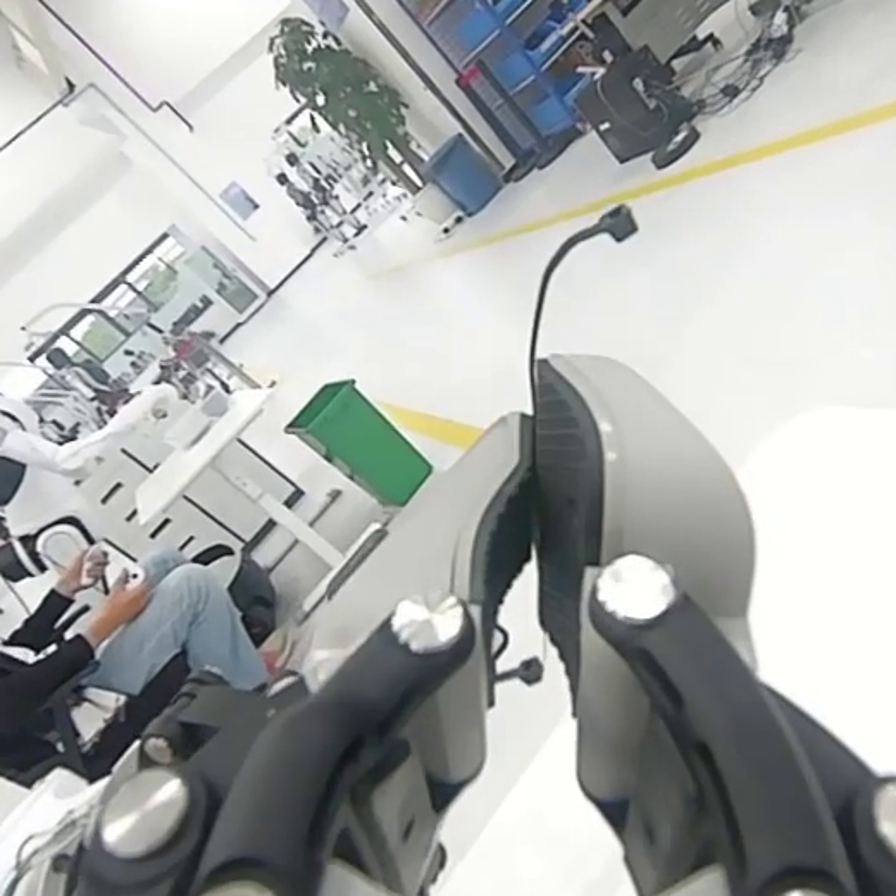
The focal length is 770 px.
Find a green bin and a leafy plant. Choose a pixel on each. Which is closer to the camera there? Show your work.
Green bin: at (336, 424), depth ≈ 256.8 cm
Leafy plant: at (314, 64), depth ≈ 525.4 cm
Depths: 256.8 < 525.4
Closer: green bin
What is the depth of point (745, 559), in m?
0.094
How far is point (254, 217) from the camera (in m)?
6.375
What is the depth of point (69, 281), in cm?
591.4
